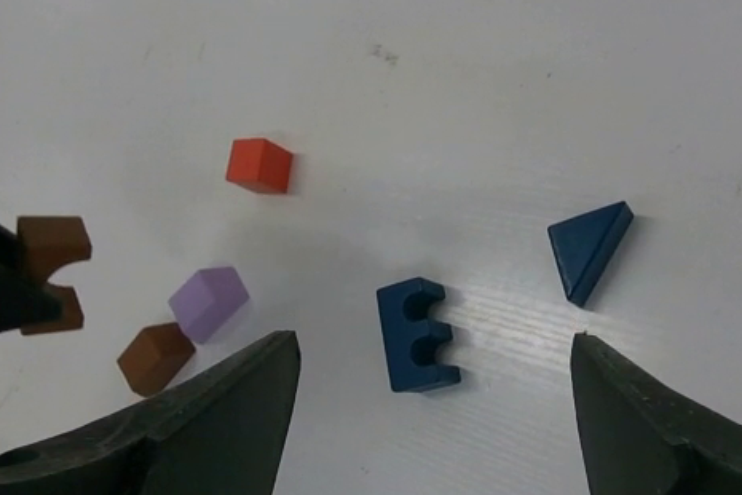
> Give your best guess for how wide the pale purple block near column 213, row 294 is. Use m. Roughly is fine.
0.05 meters
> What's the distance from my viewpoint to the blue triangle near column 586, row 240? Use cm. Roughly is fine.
31 centimeters
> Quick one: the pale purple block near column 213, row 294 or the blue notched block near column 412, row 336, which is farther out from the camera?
The pale purple block
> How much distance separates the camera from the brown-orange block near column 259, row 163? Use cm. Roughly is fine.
41 centimeters
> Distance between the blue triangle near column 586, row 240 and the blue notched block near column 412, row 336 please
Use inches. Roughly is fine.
4 inches
